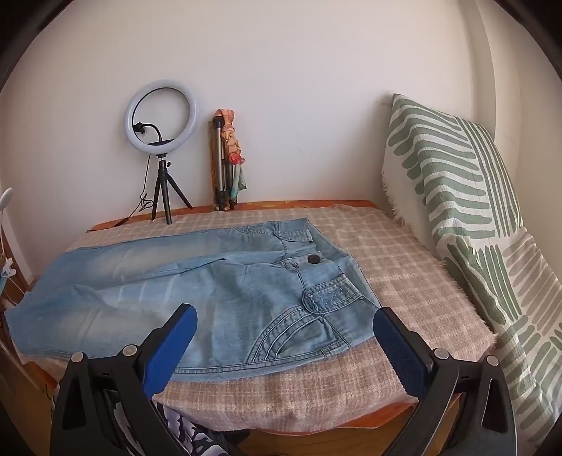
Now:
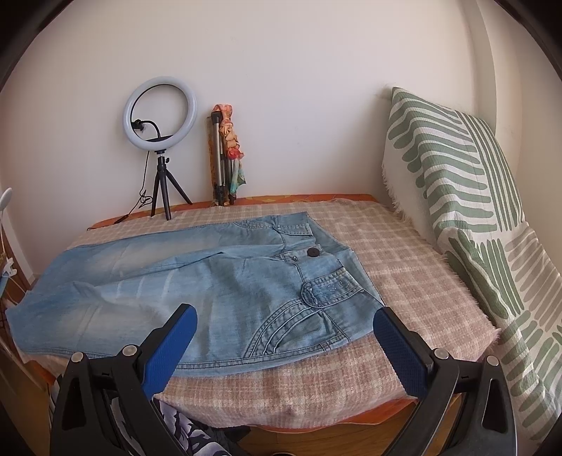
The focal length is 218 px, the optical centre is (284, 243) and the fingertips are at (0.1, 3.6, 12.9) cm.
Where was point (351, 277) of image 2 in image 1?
[351, 284]
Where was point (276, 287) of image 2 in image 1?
[278, 294]
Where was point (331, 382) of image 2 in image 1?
[331, 387]
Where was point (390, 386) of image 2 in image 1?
[389, 390]
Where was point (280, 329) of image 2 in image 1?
[281, 335]
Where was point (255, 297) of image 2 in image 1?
[257, 303]
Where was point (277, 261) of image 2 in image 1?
[278, 267]
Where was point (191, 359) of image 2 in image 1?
[194, 364]
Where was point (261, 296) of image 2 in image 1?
[263, 303]
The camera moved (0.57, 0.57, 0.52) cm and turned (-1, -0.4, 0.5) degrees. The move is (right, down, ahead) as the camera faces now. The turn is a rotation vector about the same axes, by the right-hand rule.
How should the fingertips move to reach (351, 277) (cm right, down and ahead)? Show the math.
In image 1: (351, 284)
Lens distortion: small
With the camera's turn undone = (351, 284) rotated by (1, 0.4, -0.5) degrees = (353, 280)
Disparity in y = 280 - 277 = 3 px, too small to triangulate
Estimated depth ≈ 36.3 cm
Right of the camera ≈ 11.7 cm
Down from the camera ≈ 6.0 cm
From the fingertips = (right, down, depth) - fingertips = (11.7, 6.0, 36.3) - (0.1, 3.6, 12.9) = (11.6, 2.4, 23.4) cm
If I closed now, would that point be between the fingertips? no
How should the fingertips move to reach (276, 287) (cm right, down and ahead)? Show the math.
In image 1: (278, 294)
Lens distortion: small
With the camera's turn undone = (278, 294) rotated by (1, 0.4, -0.5) degrees = (280, 290)
Disparity in x = 280 - 276 = 4 px, too small to triangulate
Estimated depth ≈ 34.5 cm
Right of the camera ≈ -1.2 cm
Down from the camera ≈ 7.2 cm
From the fingertips = (right, down, depth) - fingertips = (-1.2, 7.2, 34.5) - (0.1, 3.6, 12.9) = (-1.3, 3.6, 21.6) cm
If I closed now, would that point be between the fingertips? no
